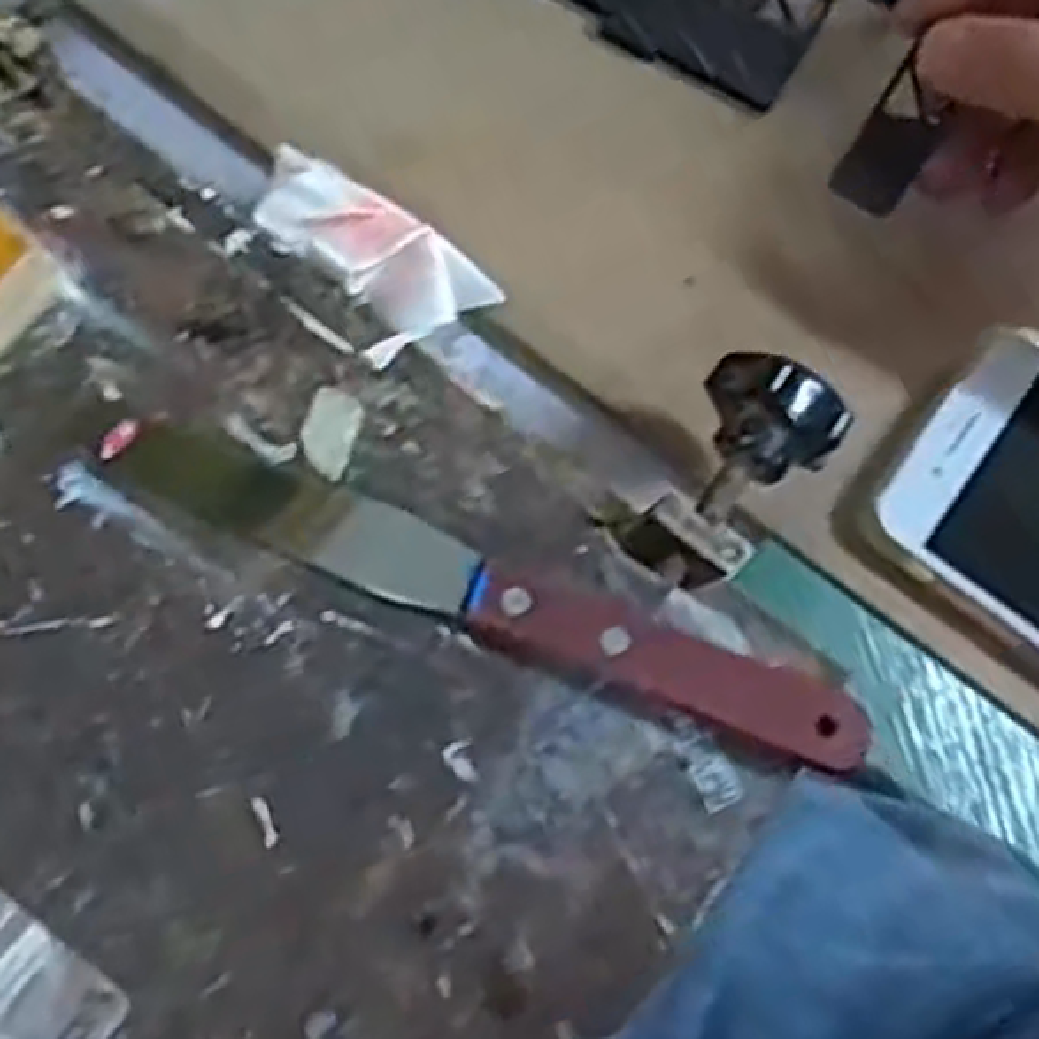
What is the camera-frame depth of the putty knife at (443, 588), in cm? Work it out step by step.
Edges: (104, 441), (869, 750)
Real size parallel to the image plane ≈ 18.8 cm
Apparent size = √((869 - 104)² + (750 - 441)²) = 825 px
Focal length ≈ 1300 px
Distance from the camera = focal length · real size / apparent size = 1300 · 18.8 / 825 = 29.6 cm
